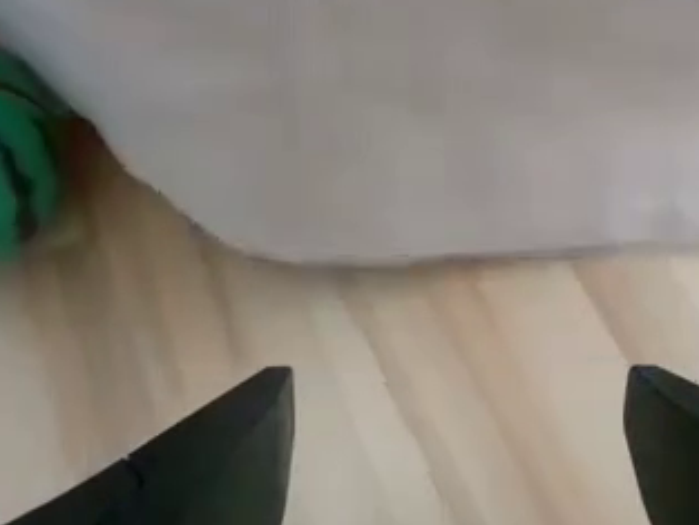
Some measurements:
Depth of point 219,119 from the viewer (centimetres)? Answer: 14.7
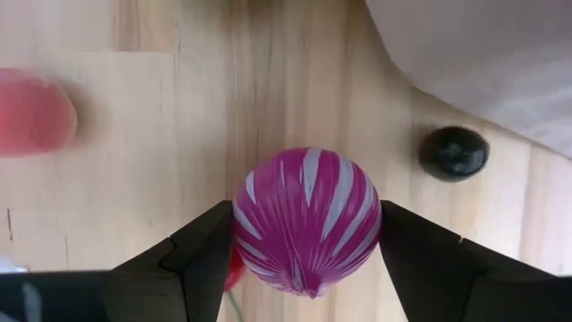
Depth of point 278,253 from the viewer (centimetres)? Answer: 8.7
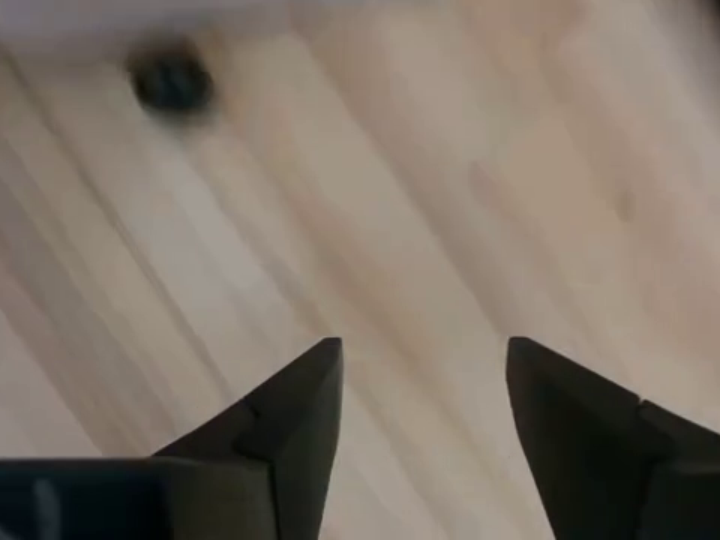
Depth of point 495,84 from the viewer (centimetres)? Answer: 17.9
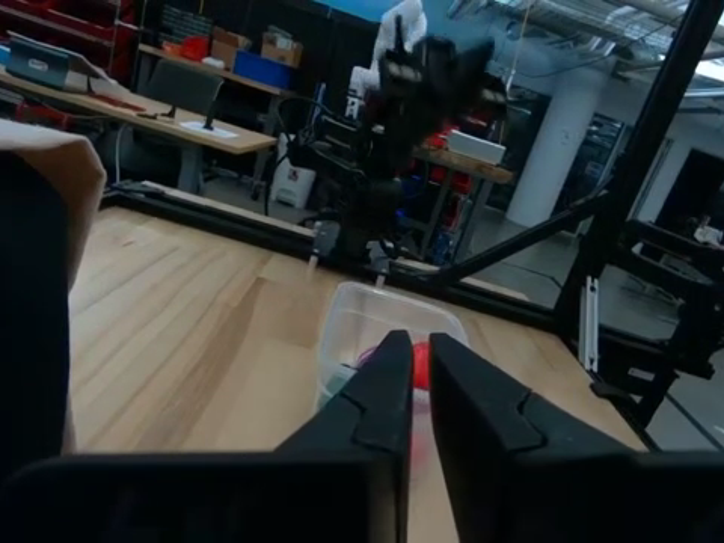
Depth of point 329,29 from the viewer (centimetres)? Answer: 367.0
